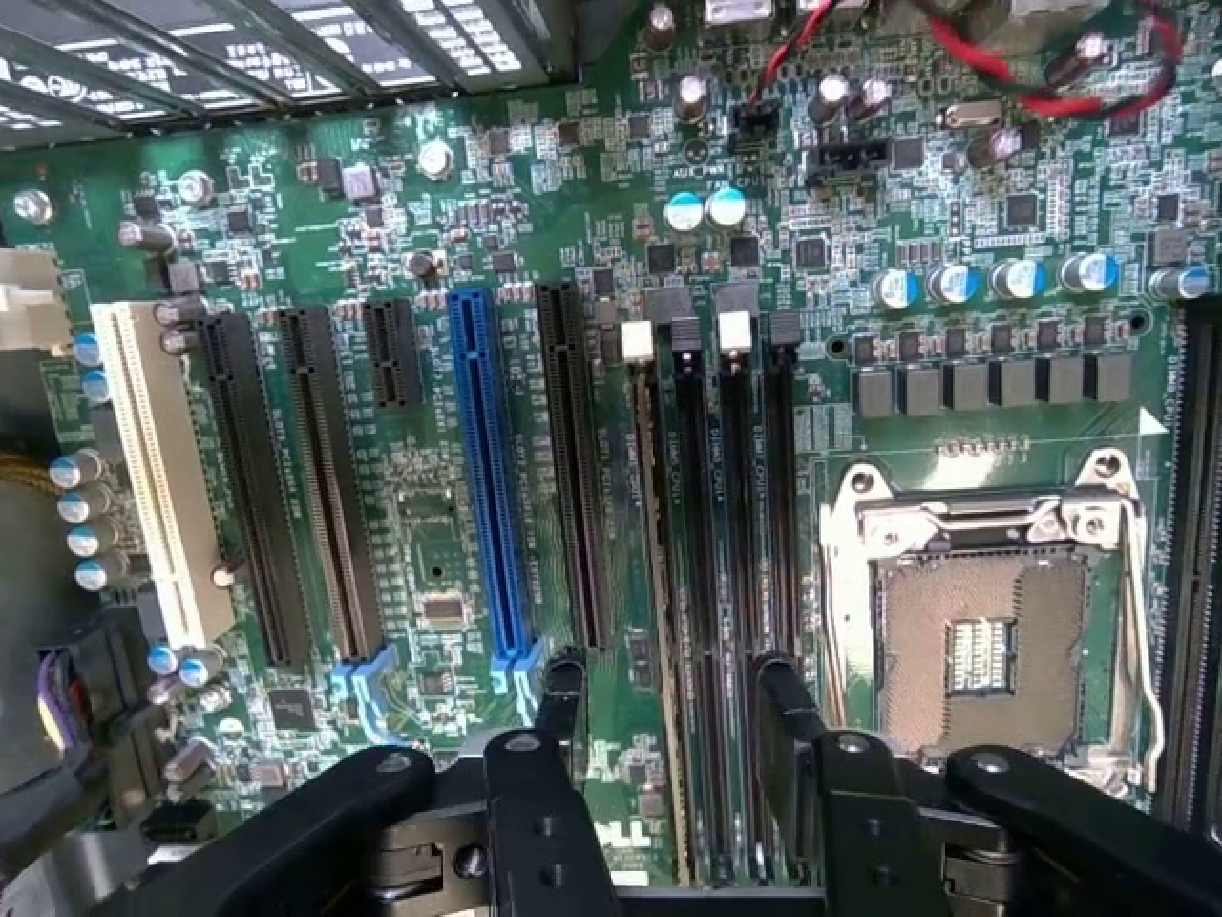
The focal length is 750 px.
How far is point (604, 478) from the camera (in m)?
0.184
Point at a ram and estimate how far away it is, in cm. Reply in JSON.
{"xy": [657, 575], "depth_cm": 18.5}
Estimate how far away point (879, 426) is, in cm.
17.7
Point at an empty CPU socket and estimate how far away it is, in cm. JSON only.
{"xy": [986, 640], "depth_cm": 18.5}
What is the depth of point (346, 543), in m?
0.185
